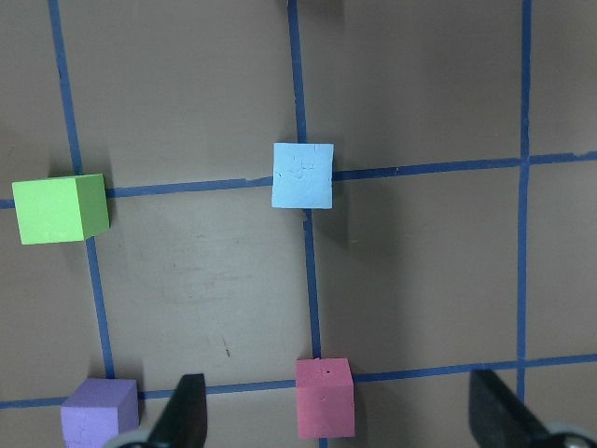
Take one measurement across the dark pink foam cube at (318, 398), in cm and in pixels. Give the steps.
True span: about 5.9 cm
Opposite edges: (296, 399), (352, 397)
Span in pixels = sqrt((352 - 296)^2 + (399 - 397)^2) = 56 px
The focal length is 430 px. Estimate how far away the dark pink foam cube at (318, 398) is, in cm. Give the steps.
Distance = focal length * true span / span in pixels = 430 * 5.9 / 56 = 45.3 cm
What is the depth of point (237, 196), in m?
0.469
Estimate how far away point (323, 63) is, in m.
0.447
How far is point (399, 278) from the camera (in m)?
0.489
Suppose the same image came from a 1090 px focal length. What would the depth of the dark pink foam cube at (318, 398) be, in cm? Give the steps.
Distance = focal length * true span / span in pixels = 1090 * 5.9 / 56 = 114.8 cm
